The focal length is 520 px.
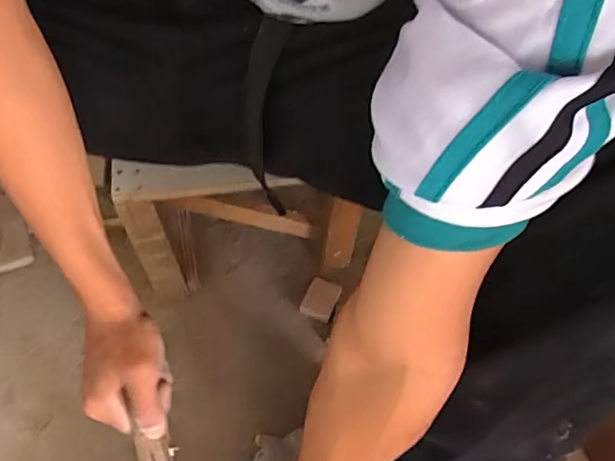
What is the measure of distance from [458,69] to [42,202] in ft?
1.032

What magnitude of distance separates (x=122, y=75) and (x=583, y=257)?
389 millimetres

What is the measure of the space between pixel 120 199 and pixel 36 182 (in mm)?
181

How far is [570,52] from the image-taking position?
18.7 cm

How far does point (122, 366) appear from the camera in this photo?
0.387 metres

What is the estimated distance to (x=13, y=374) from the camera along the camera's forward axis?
648mm

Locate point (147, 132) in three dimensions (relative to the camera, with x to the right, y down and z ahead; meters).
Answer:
(-0.146, -0.089, 0.472)

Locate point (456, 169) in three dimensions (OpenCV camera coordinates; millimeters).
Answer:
(63, -26, 218)

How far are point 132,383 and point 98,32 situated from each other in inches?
11.36

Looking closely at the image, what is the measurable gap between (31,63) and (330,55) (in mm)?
214

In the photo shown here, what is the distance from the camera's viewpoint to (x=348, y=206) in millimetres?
655

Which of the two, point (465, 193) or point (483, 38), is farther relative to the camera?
point (465, 193)

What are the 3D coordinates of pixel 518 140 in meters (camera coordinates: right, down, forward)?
(0.081, -0.035, 0.200)

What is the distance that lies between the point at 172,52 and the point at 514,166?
317 mm

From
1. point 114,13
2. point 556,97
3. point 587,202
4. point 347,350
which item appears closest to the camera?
point 556,97

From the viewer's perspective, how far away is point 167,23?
41.9cm

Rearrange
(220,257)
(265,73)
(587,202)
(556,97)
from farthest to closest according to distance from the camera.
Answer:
(220,257), (265,73), (587,202), (556,97)

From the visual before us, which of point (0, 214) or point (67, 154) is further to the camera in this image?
point (0, 214)

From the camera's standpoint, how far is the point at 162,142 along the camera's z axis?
469 mm

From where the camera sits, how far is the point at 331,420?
0.344 m

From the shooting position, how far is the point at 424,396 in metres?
0.302

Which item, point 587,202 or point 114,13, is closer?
point 587,202

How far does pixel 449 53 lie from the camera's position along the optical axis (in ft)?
0.670
